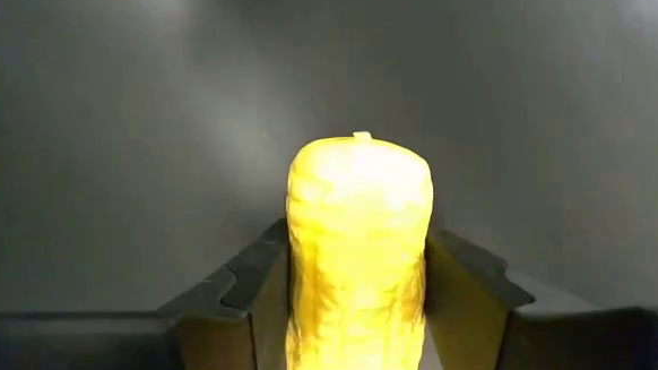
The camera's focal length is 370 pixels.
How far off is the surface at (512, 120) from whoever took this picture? 18.9 cm.
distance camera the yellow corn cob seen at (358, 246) 8.4 cm.
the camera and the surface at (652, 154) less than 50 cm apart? Yes.
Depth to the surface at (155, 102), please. 19.2 cm.
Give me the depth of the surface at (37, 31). 19.4 cm.
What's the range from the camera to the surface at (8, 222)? 19.3 cm.
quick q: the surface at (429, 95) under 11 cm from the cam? No.
